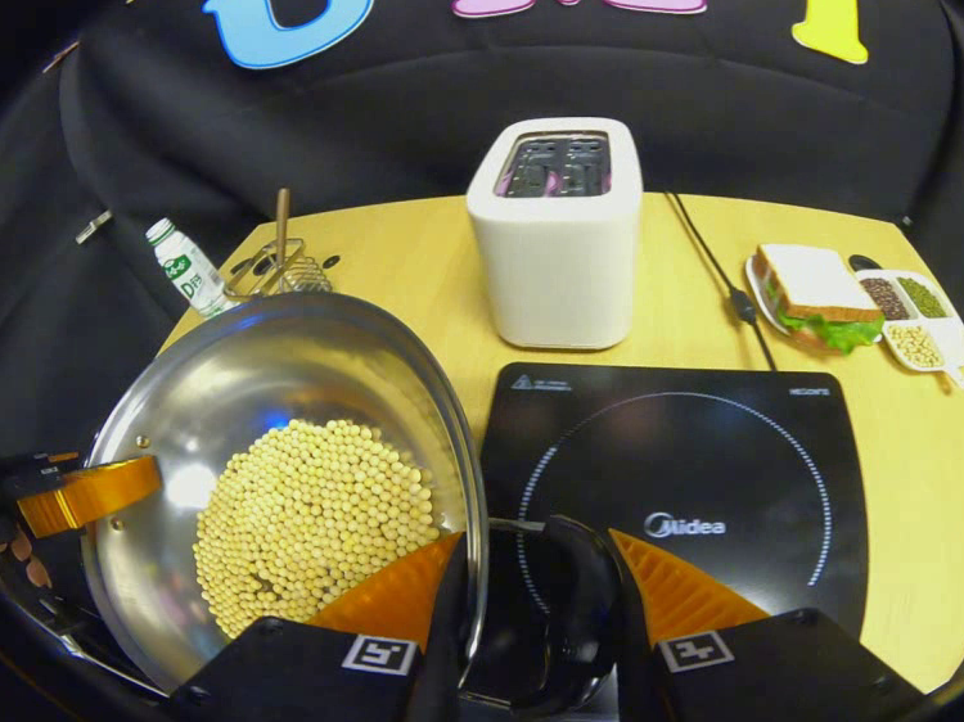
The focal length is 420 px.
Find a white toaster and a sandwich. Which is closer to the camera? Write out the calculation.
White toaster: pixel (555, 194), depth ≈ 28.7 cm
Sandwich: pixel (812, 293), depth ≈ 34.0 cm
Depths: 28.7 < 34.0
Answer: white toaster
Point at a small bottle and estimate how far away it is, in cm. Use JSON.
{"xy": [184, 261], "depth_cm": 37.1}
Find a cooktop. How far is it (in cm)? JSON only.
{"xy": [692, 457], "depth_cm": 25.8}
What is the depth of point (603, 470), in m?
0.26
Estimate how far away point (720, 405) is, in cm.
28.1
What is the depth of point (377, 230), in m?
0.60
